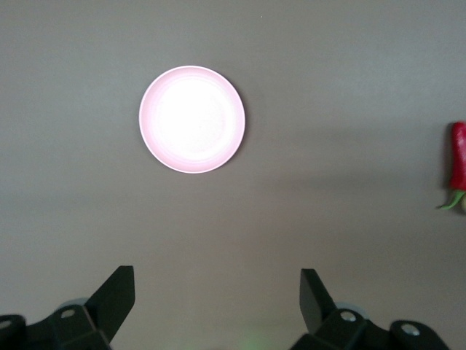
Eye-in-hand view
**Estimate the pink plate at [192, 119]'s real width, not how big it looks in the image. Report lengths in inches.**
I'd estimate 7.9 inches.

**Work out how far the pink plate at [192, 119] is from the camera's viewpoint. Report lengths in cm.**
Around 54.6 centimeters.

